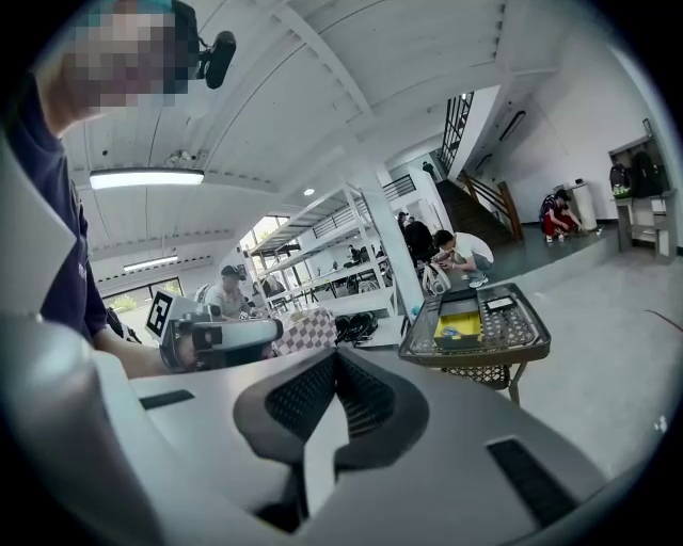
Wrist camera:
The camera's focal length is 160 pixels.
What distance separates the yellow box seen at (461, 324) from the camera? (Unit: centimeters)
about 64.9 centimeters

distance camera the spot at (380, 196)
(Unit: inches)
about 71.0 inches

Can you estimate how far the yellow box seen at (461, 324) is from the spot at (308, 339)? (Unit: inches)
about 48.0 inches

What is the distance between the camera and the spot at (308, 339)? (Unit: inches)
about 55.2 inches

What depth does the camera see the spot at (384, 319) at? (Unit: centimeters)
about 217.5 centimeters

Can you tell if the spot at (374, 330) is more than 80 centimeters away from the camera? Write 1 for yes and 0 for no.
1

